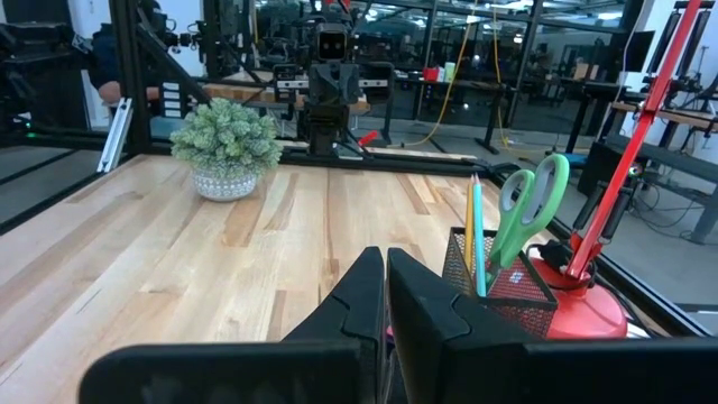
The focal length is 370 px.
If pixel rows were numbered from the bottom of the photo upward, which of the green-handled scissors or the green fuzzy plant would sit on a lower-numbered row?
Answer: the green-handled scissors
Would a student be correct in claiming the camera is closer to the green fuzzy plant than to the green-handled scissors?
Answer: no
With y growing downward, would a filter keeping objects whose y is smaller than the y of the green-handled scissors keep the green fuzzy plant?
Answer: yes
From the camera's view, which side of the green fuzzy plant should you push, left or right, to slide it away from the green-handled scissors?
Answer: right
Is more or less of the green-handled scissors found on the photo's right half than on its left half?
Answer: more
